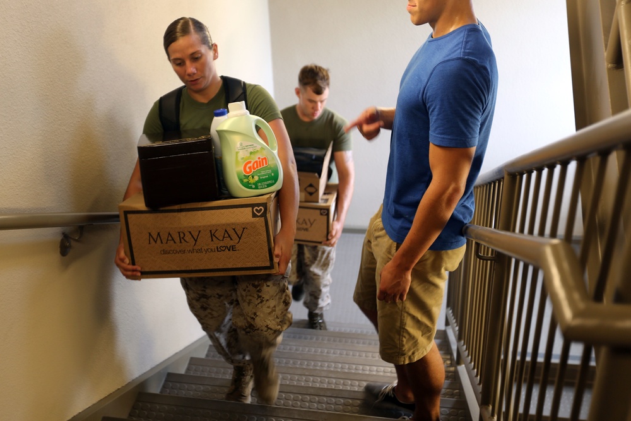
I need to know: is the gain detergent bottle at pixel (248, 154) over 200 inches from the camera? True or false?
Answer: False.
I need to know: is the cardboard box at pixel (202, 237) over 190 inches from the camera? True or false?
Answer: False.
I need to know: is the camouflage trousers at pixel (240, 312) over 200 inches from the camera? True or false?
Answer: False.
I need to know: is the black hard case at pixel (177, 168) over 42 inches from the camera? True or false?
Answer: True.
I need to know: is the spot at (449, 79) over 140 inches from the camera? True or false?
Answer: False.
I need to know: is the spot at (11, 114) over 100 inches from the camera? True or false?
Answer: False.
